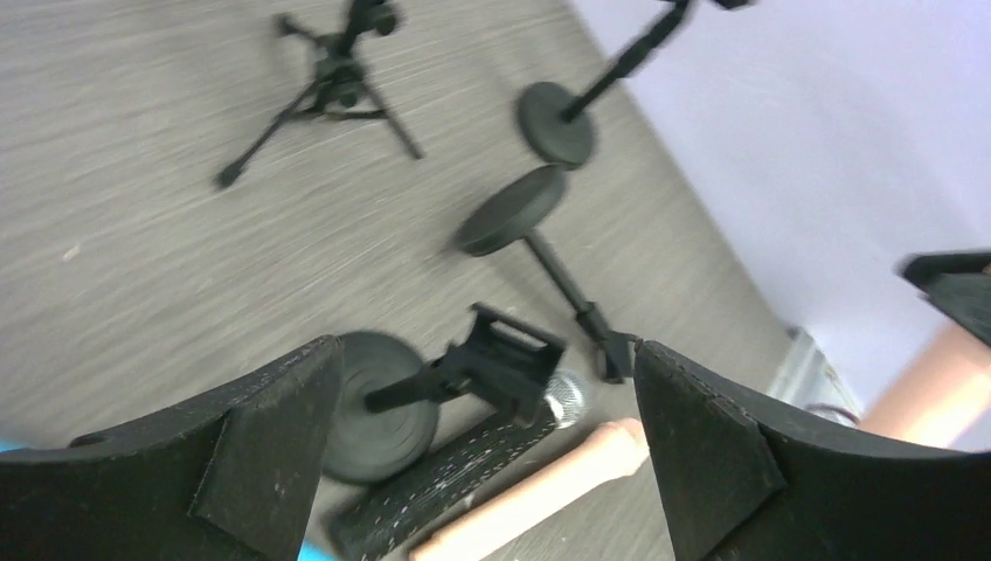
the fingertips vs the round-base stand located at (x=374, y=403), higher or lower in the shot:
higher
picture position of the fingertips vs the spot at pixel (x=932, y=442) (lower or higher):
higher
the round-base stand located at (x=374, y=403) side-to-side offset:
left by 8.2 centimetres
